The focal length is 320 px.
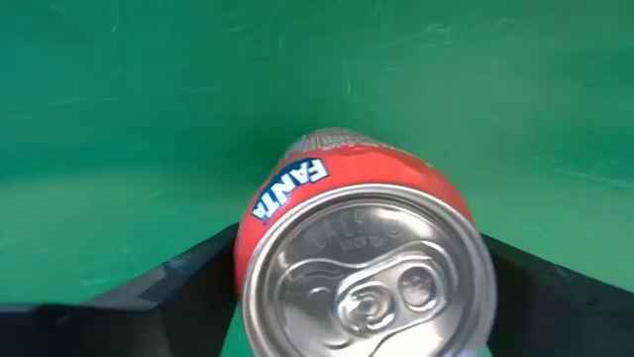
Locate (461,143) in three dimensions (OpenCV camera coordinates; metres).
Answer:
(0.082, -0.022, 0.185)

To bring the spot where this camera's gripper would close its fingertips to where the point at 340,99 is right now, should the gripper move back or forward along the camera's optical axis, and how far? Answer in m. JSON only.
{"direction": "forward", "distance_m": 0.068}

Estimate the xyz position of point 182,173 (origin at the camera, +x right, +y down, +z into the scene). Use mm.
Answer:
(-79, -5, 184)

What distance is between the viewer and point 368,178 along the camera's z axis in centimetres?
7.2

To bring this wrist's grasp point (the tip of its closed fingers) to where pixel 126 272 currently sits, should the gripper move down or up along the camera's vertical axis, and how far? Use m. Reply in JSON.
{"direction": "down", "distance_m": 0.036}

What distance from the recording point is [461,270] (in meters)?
0.074

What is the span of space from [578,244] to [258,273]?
0.722 ft

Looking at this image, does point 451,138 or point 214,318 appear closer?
point 214,318

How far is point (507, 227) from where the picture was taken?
197 mm

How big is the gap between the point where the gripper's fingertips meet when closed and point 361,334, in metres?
0.039

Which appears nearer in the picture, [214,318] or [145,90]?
[214,318]

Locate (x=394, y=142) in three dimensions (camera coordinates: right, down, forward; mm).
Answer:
(43, -23, 183)

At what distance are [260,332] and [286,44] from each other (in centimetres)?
14.5

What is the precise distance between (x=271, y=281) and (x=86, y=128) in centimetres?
16.6

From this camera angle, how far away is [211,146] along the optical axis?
0.181 m

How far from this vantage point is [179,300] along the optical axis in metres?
0.063

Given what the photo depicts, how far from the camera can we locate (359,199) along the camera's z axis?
2.80 inches

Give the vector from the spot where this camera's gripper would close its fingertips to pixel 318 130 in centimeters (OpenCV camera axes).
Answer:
(-1.1, -4.7, 6.8)

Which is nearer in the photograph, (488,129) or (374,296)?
(374,296)

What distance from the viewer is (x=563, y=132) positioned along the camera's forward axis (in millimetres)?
185

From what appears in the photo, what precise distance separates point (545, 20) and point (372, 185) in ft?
0.569

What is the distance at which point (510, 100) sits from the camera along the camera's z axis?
0.591ft

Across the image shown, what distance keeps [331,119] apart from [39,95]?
0.159m

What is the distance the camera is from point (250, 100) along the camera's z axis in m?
0.176

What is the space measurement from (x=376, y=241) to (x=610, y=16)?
0.203 meters
